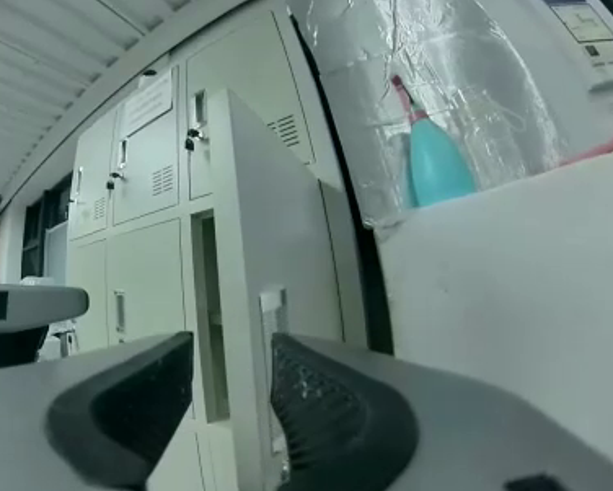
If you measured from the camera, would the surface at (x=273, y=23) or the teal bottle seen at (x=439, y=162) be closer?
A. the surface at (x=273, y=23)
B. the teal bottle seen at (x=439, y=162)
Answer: B
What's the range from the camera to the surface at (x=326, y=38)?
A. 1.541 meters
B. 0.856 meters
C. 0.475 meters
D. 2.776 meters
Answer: C
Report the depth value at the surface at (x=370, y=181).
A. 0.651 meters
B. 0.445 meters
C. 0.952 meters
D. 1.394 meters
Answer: B
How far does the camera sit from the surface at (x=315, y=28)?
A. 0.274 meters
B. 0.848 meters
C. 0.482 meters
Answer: C
